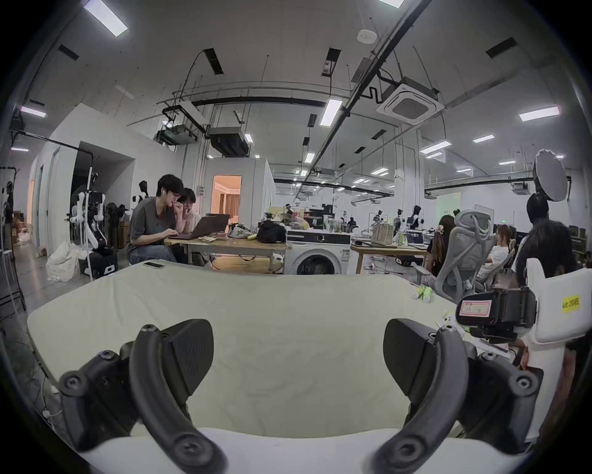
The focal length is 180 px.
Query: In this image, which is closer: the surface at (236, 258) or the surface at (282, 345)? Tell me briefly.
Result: the surface at (282, 345)
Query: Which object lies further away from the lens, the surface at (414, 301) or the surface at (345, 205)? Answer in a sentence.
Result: The surface at (345, 205) is the more distant one.
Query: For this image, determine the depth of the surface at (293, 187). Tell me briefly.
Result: 8.37 m, roughly.
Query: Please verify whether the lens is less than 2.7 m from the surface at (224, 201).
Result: No
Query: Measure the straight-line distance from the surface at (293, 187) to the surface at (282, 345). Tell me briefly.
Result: Roughly 8.37 m.
